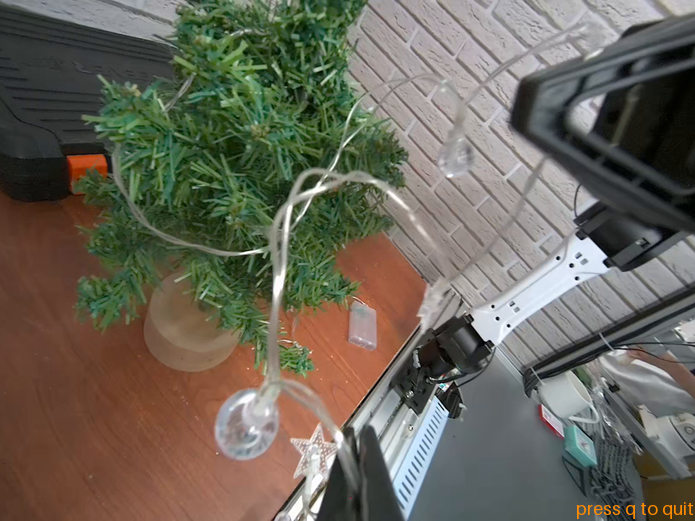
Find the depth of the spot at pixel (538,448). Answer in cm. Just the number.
60.8

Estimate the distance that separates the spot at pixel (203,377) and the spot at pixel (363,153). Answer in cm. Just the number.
30.5

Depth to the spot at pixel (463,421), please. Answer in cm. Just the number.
53.4

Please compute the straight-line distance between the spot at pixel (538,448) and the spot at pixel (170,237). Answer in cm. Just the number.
78.0

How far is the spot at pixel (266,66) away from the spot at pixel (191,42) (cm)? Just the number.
4.0

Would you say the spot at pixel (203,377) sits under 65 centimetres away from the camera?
yes

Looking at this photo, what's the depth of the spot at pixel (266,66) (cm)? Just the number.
16.1

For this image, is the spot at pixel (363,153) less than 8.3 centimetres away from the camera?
no

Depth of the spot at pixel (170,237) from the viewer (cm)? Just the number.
19.6

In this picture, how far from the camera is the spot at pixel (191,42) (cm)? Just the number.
16.1

